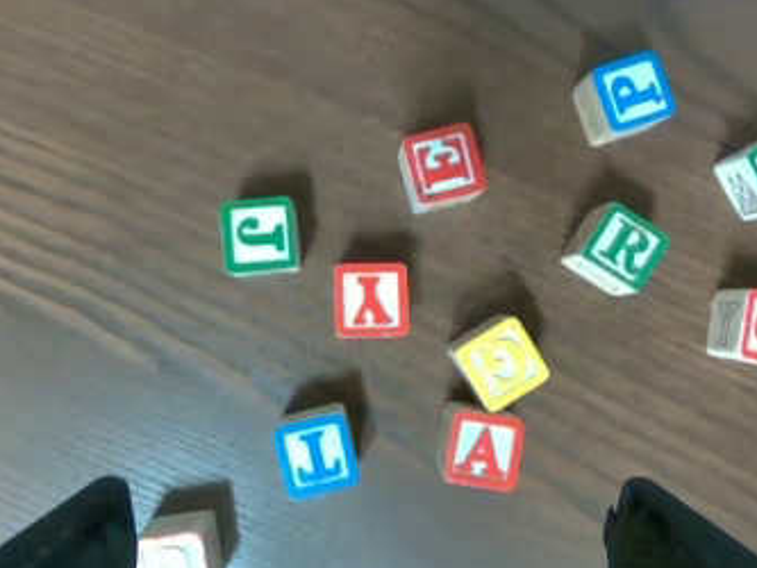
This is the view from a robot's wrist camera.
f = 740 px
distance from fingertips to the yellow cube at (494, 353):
21.8 centimetres
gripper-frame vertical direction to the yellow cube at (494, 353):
down
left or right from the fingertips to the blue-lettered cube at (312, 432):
left
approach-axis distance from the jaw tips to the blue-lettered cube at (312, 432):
17.0 centimetres
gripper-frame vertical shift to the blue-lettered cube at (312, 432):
12.5 centimetres down
